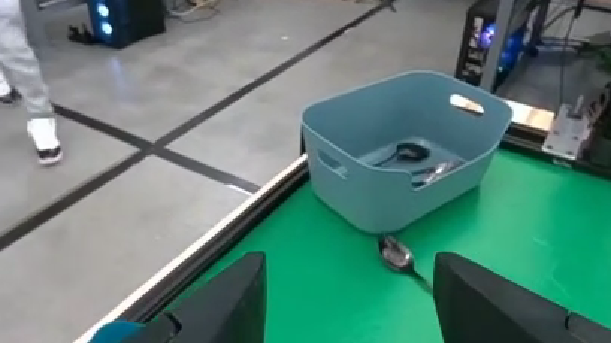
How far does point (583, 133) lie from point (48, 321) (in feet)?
4.983

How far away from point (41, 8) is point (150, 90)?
104.6 cm

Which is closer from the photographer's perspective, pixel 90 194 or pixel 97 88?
pixel 90 194

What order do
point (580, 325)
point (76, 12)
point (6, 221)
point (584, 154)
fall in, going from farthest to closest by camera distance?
point (76, 12), point (6, 221), point (584, 154), point (580, 325)

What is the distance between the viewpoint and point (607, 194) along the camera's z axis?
696 millimetres

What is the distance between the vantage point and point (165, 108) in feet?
8.450

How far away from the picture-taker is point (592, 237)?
0.618 metres

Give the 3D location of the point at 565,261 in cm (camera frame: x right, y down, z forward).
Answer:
(31.8, 11.1, 58.5)

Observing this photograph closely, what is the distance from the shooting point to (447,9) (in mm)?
3889

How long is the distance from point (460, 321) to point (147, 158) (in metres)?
2.225

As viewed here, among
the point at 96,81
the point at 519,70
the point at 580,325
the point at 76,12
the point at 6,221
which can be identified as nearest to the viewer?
the point at 580,325

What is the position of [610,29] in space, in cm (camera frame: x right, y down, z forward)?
(195.4, -91.4, 310.7)

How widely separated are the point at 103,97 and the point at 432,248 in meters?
2.471

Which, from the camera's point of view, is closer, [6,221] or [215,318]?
[215,318]

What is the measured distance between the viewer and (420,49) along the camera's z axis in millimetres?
3213

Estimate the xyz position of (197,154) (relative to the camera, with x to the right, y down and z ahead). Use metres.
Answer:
(-0.493, -0.077, 2.221)

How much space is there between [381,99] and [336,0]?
3572mm

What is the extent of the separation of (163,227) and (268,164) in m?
0.553

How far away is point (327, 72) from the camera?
9.621 ft

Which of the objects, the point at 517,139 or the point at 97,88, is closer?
the point at 517,139

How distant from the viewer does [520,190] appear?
700 mm

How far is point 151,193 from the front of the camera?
6.509ft

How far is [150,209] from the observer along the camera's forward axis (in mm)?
1904
